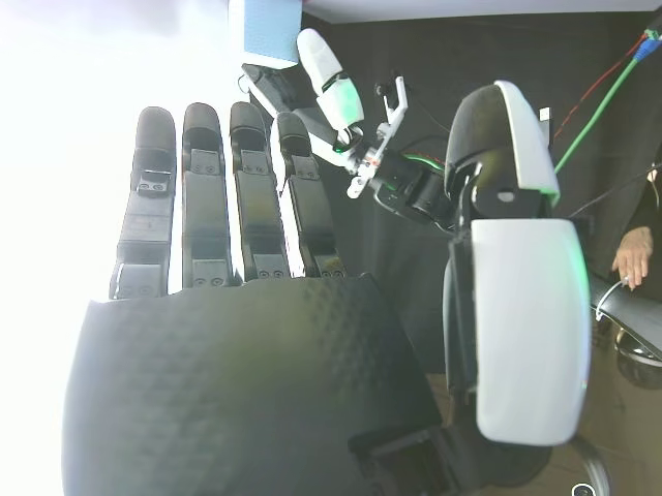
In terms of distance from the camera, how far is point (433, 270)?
945mm

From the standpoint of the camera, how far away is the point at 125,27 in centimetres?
33.1

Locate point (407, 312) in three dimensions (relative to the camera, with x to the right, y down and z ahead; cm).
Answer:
(22.6, 14.2, 100.6)

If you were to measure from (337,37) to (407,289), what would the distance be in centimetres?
66.1

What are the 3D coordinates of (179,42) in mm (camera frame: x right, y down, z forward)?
(-185, -271, 384)

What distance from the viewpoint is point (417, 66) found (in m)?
0.713

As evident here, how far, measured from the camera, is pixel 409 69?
2.348 ft

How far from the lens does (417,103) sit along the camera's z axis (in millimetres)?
731

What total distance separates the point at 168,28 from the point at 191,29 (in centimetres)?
3.4

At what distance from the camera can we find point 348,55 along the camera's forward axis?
708 mm

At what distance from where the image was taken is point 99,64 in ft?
1.045

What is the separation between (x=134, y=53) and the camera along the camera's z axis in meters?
0.345

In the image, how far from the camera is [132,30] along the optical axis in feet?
1.110

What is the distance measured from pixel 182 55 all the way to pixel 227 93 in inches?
2.94

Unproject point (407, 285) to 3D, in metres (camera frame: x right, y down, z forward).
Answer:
(0.216, 0.057, 0.964)
